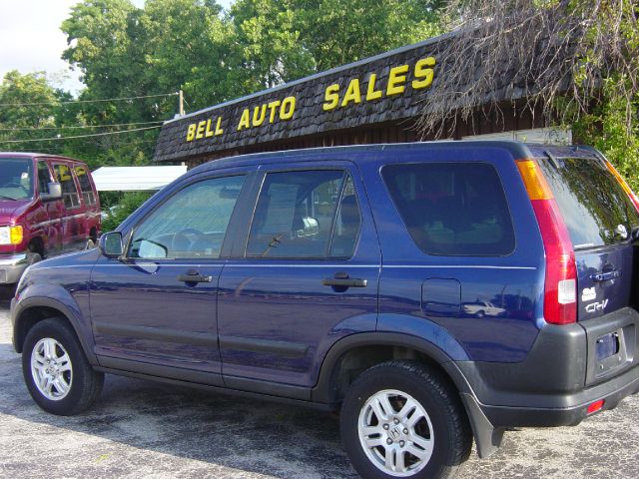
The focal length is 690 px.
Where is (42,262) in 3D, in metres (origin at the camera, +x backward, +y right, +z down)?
(-5.25, -2.11, 0.18)

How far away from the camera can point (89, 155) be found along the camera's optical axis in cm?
5194

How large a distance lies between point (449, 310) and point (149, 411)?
9.62ft

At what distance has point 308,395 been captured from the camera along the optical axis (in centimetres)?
393

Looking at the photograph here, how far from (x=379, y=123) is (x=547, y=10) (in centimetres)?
416

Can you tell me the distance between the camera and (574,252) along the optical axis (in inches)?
131

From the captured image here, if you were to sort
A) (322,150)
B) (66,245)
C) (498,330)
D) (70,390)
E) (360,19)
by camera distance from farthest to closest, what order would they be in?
(360,19) > (66,245) > (70,390) > (322,150) > (498,330)

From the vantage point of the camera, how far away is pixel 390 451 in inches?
143

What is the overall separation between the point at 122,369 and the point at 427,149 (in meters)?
2.64

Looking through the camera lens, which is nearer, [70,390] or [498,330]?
[498,330]

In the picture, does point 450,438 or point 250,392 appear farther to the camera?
point 250,392

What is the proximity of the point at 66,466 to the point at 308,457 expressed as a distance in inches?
58.3

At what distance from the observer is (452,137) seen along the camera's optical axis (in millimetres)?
10492

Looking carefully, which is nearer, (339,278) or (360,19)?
(339,278)

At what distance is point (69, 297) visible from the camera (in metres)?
4.98

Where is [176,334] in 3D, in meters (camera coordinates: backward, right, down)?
(-4.43, -0.92, 0.61)

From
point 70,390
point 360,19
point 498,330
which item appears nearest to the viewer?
point 498,330

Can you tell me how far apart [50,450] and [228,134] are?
12.2m

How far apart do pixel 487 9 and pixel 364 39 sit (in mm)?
29566

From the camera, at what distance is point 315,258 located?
3.94 m

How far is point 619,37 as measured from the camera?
6645mm

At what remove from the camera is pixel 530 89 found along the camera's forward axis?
7.96m

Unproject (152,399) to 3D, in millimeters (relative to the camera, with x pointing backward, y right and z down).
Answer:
(-5656, -1375, 1317)
